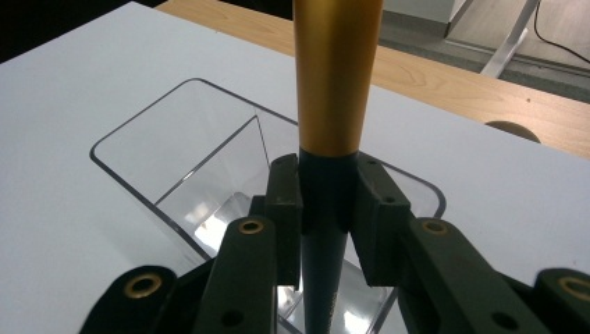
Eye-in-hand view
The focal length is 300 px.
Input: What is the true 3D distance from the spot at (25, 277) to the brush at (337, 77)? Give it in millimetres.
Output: It's about 250 mm.
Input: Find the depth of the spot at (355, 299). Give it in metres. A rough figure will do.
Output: The depth is 0.17 m.
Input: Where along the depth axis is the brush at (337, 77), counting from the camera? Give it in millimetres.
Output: I'd estimate 69 mm.
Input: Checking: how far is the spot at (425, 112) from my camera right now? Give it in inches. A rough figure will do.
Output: Around 10 in.
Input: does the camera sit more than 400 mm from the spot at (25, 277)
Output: no
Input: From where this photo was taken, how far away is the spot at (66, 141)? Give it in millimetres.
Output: I'd say 284 mm.
